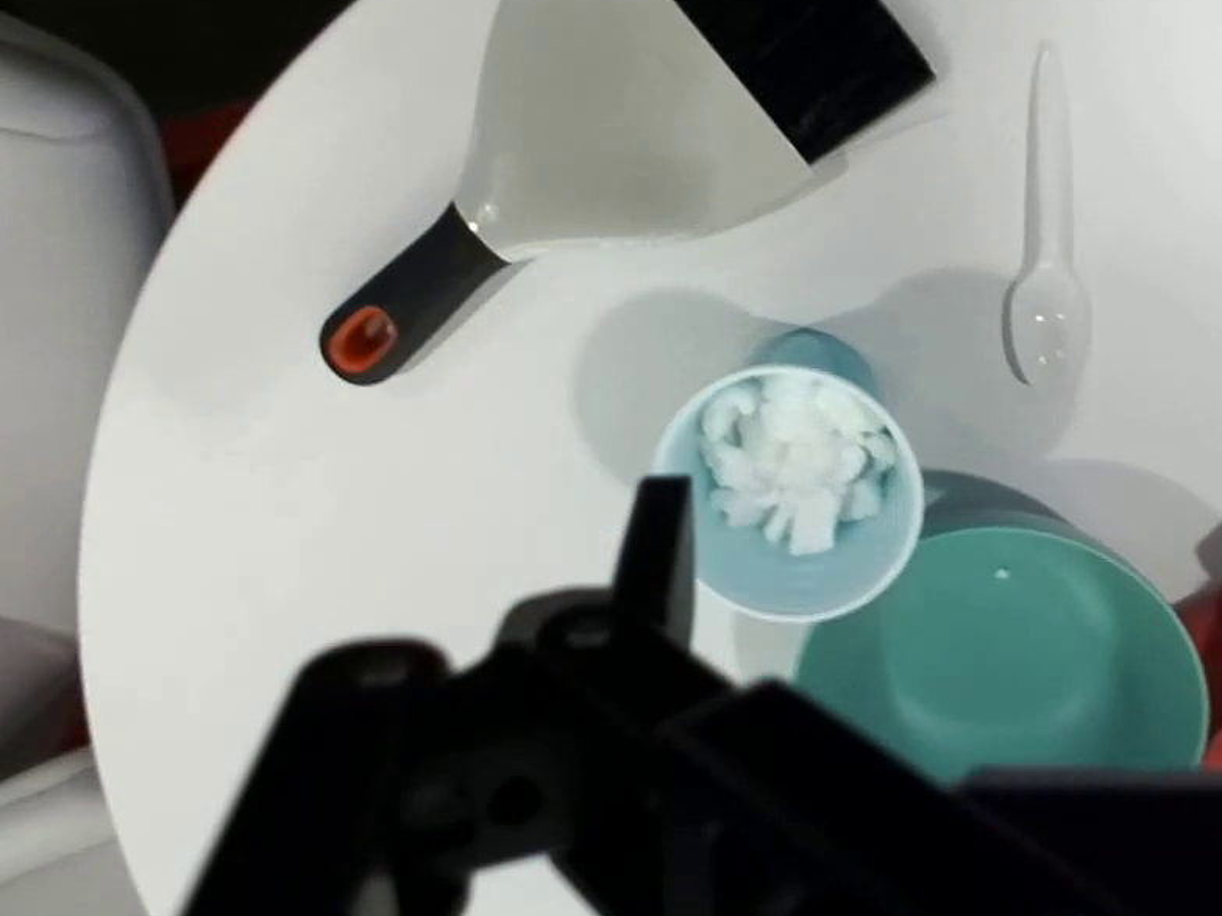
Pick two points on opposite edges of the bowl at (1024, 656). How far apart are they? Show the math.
True size ~ 16.9 cm
Edges: (795, 664), (1191, 642)
Apparent size = sqrt((1191 - 795)**2 + (664 - 642)**2) = 397 px
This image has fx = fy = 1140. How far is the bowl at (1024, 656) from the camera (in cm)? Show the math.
Distance from the camera = focal length * true size / apparent size = 1140 * 16.9 / 397 = 48.5 cm
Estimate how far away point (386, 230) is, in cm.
51.0
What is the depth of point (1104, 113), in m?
0.471
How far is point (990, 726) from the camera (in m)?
0.546
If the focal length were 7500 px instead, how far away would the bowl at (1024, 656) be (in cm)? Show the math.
Distance from the camera = focal length * true size / apparent size = 7500 * 16.9 / 397 = 319.3 cm
